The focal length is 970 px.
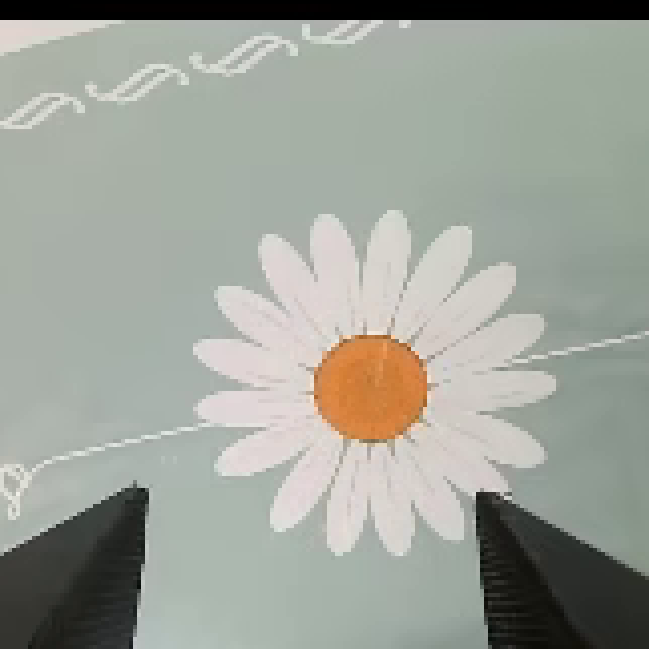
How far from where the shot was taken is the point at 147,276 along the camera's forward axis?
0.322 m

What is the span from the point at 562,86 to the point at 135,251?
0.145 meters

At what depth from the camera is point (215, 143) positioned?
31.1cm

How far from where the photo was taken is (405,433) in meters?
0.330

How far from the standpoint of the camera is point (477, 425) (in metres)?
0.328

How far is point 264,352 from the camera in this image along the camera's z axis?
1.069ft

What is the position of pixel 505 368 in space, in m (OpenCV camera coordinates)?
(0.060, 0.015, 0.323)

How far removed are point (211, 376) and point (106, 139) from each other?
0.085m

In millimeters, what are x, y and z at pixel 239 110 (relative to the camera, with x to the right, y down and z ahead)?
(-27, -67, 309)

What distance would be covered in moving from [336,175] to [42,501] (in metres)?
0.155

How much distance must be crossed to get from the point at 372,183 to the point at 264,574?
14.4 centimetres

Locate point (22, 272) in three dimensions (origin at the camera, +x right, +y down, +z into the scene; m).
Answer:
(-0.101, -0.017, 0.324)

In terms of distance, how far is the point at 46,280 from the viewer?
324mm

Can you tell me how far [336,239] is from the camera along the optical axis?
0.316 metres

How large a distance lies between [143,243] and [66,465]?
8.4 cm

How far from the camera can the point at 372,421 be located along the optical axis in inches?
12.96

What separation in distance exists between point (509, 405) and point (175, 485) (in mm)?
119

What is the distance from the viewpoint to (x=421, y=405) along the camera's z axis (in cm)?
32.7
